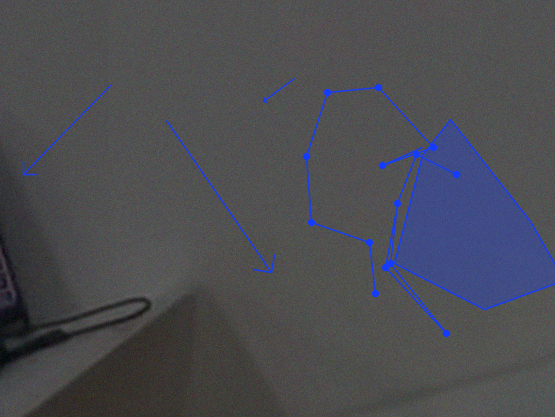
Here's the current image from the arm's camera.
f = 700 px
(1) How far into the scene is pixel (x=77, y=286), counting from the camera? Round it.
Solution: Pixel (x=77, y=286) sits 85cm from the camera.
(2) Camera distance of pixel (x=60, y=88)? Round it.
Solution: Pixel (x=60, y=88) sits 81cm from the camera.
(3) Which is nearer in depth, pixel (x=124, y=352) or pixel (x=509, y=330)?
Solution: For pixel (x=124, y=352) versus pixel (x=509, y=330), closer to the camera is pixel (x=509, y=330).
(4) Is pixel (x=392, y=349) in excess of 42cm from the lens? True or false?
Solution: true
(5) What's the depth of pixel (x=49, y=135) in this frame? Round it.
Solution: Looking through the camera, pixel (x=49, y=135) is about 83cm away.
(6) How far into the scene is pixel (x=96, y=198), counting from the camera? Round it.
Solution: The distance between the lens and pixel (x=96, y=198) is 82cm.
